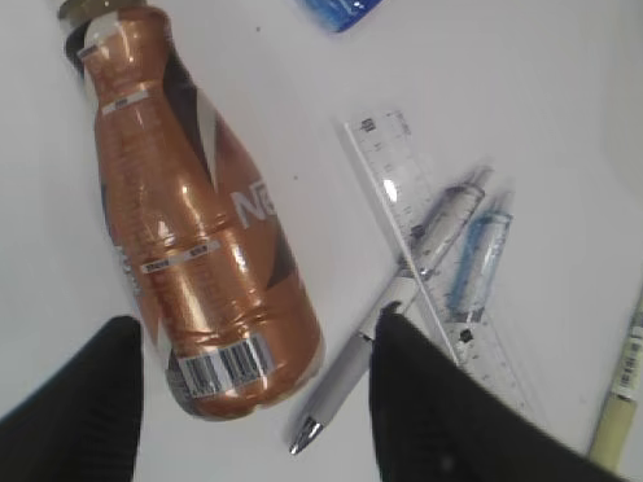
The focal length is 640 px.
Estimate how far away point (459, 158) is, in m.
0.286
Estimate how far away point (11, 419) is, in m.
0.083
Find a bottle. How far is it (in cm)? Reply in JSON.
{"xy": [196, 232], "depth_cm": 19.6}
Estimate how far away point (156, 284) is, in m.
0.201
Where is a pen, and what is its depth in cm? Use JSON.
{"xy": [458, 204], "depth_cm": 27.6}
